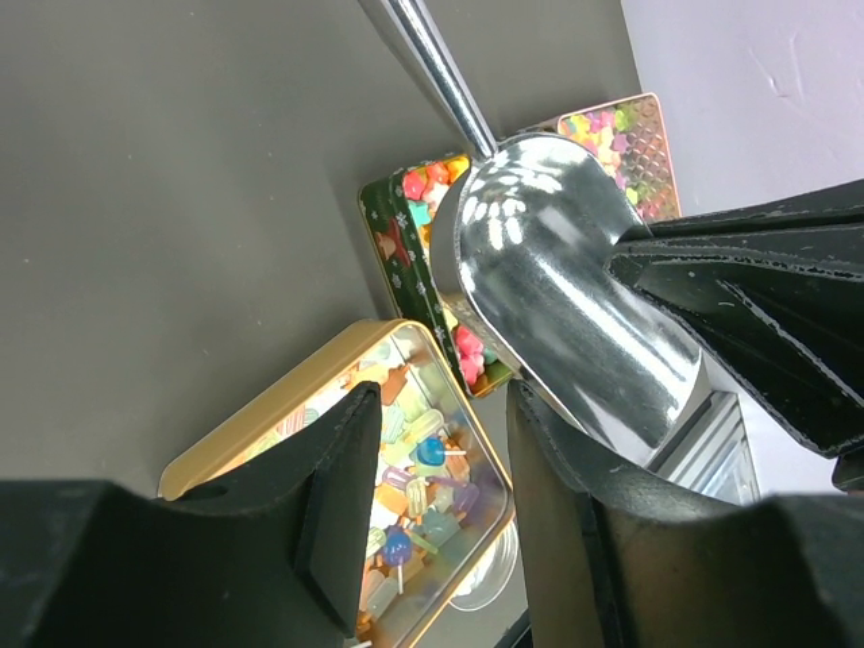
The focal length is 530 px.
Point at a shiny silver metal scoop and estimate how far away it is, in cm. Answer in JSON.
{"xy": [527, 228], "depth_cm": 14.6}
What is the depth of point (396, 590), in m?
0.383
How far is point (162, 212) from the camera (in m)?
0.300
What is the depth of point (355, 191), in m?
0.378
